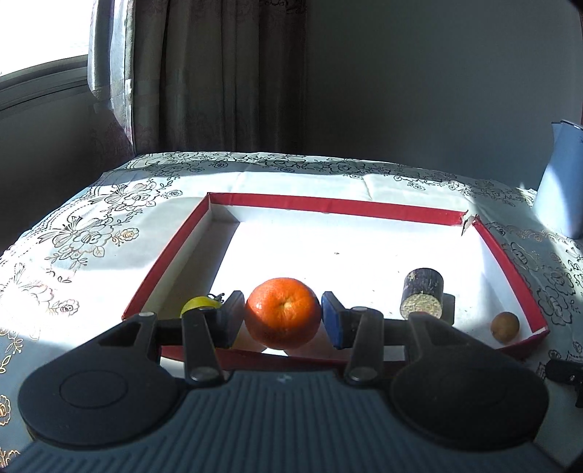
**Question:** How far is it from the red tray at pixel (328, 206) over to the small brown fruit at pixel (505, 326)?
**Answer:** 8.3 inches

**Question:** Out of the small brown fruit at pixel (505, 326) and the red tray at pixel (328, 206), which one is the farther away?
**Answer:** The red tray

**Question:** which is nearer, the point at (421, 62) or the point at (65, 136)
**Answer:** The point at (65, 136)

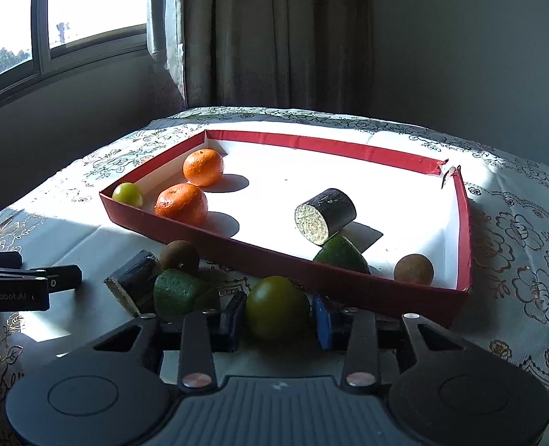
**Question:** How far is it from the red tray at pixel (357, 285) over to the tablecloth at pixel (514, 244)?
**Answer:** 7.5 inches

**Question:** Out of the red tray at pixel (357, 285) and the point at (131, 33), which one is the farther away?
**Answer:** The point at (131, 33)

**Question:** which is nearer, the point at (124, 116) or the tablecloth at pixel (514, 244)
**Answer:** The tablecloth at pixel (514, 244)

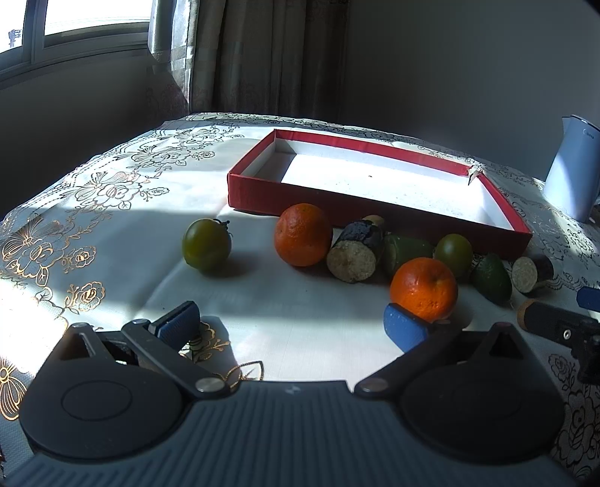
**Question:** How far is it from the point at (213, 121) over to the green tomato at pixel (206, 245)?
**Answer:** 17.7 inches

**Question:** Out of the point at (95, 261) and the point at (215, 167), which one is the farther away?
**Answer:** The point at (215, 167)

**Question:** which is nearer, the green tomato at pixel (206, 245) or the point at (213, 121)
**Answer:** The green tomato at pixel (206, 245)

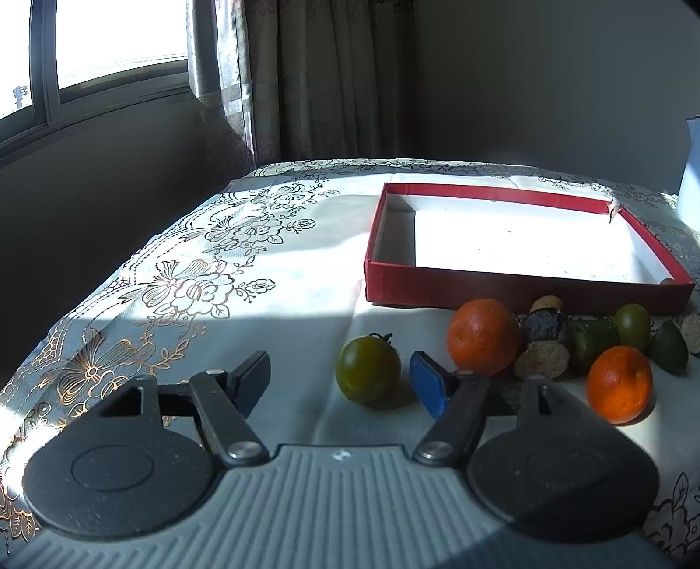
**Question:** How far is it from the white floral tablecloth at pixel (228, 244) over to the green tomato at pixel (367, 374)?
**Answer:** 9.3 inches

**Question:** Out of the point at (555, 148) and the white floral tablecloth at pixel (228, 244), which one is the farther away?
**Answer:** The point at (555, 148)

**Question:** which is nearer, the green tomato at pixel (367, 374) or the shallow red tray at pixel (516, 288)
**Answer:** The green tomato

